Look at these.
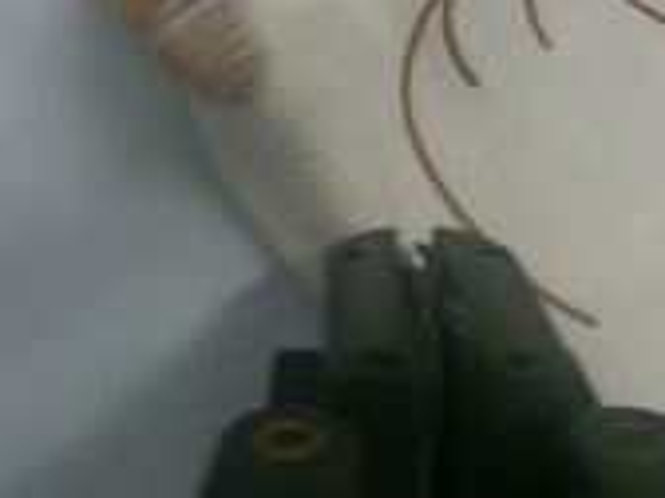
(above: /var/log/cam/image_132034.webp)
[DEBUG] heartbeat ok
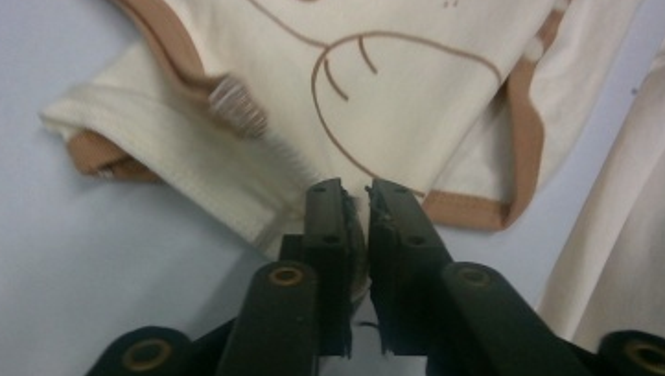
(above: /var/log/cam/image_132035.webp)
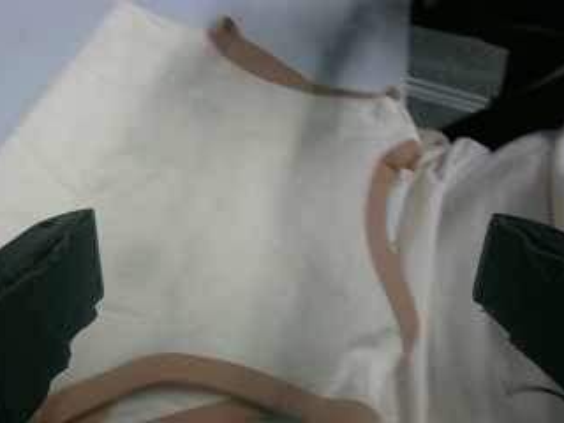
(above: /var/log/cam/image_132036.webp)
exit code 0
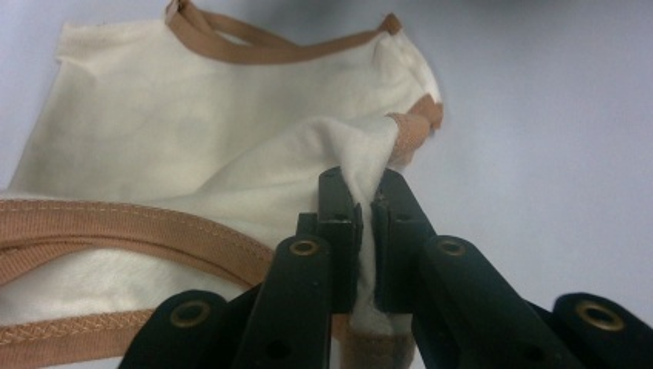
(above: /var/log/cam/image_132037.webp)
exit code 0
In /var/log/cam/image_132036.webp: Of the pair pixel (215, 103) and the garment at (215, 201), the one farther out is pixel (215, 103).
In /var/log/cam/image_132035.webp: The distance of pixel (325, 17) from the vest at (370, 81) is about 2.7 centimetres.
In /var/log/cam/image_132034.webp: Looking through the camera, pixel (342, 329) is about 8.1 centimetres away.
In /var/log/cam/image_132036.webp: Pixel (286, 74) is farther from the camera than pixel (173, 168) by 6.0 centimetres.
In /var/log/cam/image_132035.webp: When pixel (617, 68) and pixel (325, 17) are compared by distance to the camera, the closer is pixel (325, 17).
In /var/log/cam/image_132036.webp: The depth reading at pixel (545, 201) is 22.1 centimetres.
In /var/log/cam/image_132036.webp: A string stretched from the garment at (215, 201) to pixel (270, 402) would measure 10.2 centimetres.
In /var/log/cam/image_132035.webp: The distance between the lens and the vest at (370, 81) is 12.8 centimetres.
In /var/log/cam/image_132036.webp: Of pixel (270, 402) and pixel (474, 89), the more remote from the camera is pixel (474, 89).
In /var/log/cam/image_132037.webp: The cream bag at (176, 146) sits 19.5 centimetres from the camera.
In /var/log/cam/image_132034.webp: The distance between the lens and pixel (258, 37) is 10.9 centimetres.
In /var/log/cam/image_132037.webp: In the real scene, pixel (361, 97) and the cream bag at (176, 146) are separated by 11.0 centimetres, point to point.
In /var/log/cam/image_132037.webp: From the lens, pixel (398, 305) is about 8.1 centimetres away.
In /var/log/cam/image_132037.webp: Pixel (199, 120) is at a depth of 19.7 centimetres.
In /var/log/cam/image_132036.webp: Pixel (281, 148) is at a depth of 23.4 centimetres.
